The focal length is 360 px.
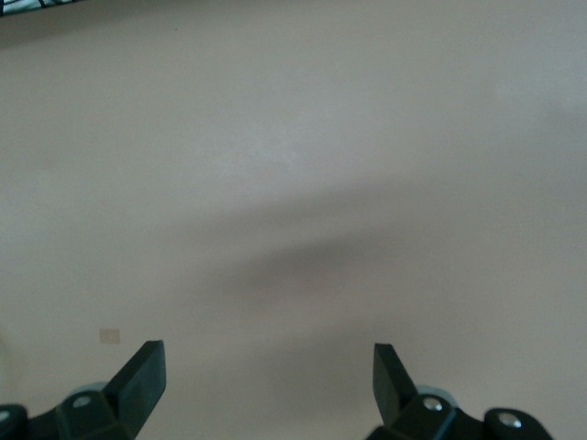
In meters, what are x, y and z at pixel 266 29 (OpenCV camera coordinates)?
(-0.041, -0.265, 0.487)

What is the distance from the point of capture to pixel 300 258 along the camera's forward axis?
0.529 m

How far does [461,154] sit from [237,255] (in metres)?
0.363

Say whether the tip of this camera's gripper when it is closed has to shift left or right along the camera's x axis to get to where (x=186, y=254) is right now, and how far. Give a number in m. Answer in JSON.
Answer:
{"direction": "left", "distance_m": 0.150}

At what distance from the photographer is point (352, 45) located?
494 mm

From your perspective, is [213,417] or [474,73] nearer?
[474,73]

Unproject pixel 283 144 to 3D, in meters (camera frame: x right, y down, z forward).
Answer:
(-0.017, -0.110, 0.508)

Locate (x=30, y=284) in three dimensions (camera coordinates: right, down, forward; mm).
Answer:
(-392, 93, 519)

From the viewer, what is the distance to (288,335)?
21.33 inches

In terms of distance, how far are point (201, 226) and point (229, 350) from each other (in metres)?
0.195

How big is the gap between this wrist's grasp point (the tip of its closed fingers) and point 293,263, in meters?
0.365

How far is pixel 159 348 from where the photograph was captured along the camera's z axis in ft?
0.474

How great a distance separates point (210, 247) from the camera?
1.713ft

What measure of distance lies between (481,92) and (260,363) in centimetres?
52.1

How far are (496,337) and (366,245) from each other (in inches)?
10.21

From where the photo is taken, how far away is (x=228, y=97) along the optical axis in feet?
1.630

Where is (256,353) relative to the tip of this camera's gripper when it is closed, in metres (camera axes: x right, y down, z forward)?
(-0.050, 0.143, 0.380)

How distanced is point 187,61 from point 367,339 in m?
0.484

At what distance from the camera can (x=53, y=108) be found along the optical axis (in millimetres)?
489

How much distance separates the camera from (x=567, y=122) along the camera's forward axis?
51.9 centimetres

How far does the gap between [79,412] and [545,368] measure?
0.679m

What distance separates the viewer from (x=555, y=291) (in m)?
0.550

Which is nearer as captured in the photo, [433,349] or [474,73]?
[474,73]

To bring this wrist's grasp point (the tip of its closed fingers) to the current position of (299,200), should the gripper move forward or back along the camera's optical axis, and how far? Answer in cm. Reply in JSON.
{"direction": "forward", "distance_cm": 35.5}
